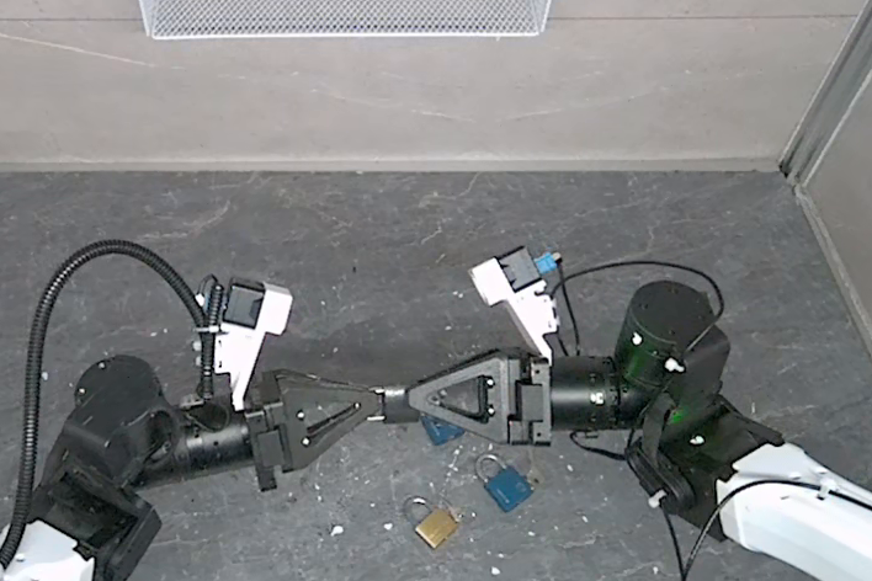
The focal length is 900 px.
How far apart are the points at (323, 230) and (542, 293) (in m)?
0.509
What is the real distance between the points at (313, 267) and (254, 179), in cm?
17.7
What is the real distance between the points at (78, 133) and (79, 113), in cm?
4.1
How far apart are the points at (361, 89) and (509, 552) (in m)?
0.594
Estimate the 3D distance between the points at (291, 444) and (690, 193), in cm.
78.5
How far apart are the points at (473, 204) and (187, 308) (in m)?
0.631
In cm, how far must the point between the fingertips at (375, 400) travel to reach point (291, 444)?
7.5
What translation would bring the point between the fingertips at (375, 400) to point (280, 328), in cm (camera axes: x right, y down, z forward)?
-7.1, -6.0, -4.0
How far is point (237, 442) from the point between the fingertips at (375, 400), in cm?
11.3
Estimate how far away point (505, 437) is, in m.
0.662
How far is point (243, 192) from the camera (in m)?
1.212
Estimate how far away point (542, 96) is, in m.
1.177
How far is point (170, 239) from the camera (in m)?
1.162
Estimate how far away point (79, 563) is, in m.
0.576
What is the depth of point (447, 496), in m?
0.934
